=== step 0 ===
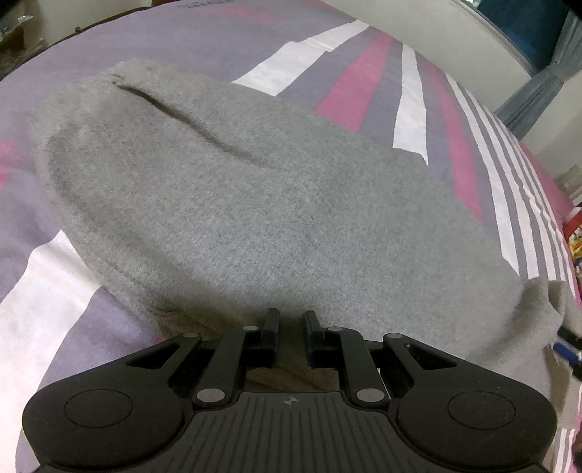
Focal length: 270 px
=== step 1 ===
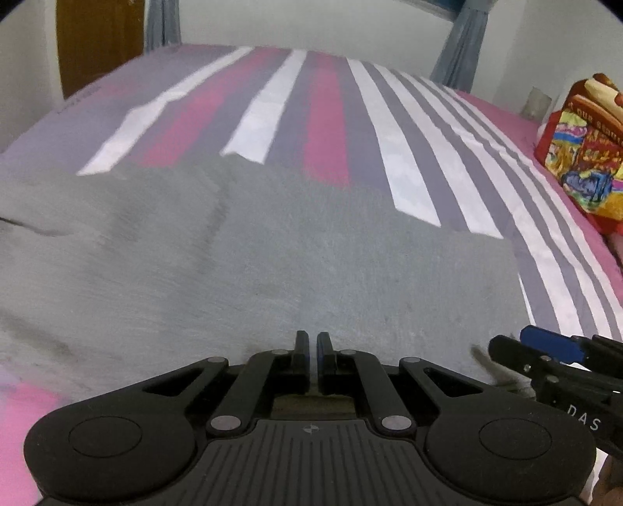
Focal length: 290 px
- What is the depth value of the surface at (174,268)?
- 7.8 inches
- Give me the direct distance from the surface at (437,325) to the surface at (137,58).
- 44.1 inches
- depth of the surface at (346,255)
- 9.2 inches
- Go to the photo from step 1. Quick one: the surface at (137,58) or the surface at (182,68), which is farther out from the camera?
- the surface at (137,58)
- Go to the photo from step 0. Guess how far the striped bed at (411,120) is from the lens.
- 13.2 inches
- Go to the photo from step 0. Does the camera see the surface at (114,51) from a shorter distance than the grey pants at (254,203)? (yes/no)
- no
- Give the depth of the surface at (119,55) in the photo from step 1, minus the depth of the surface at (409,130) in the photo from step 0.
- 34.1 inches
